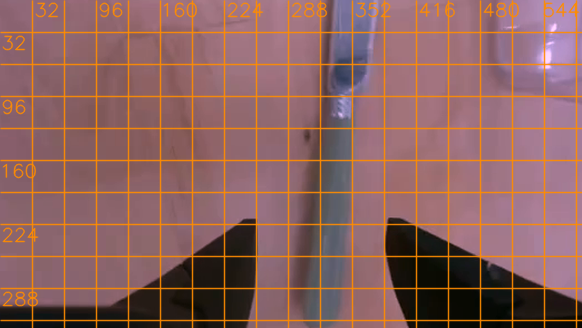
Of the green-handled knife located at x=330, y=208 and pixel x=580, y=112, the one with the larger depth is pixel x=580, y=112.
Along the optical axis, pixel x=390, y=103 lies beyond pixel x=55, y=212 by 32 mm.
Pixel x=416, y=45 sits 152 mm from the camera.
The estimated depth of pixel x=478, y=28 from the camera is 160 mm.
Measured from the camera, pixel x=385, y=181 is 167 mm away.
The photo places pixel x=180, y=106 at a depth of 128 mm.
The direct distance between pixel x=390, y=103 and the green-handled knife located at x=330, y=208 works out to 52 mm.
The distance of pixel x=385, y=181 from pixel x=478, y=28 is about 79 mm.
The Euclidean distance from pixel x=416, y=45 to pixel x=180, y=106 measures 99 mm.
